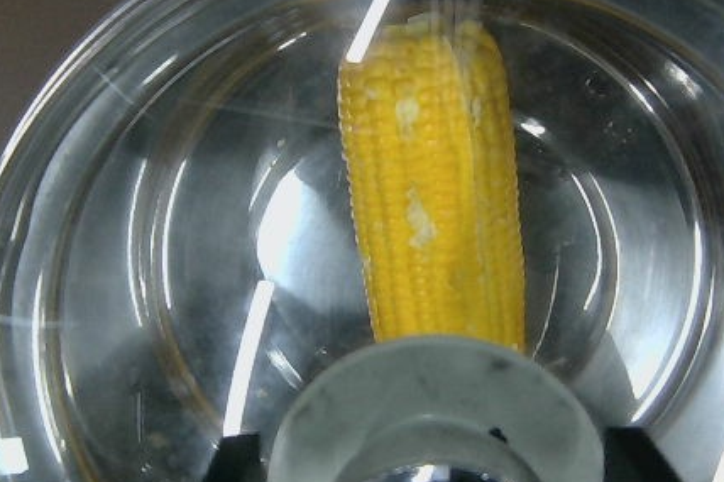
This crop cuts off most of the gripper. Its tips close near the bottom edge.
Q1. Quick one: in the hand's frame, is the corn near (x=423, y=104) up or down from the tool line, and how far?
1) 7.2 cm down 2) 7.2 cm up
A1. 2

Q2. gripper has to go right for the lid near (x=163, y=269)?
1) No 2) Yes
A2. 1

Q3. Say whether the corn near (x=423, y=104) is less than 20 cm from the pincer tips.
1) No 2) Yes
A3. 2

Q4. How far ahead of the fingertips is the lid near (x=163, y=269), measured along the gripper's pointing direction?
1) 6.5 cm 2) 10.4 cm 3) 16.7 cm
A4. 2

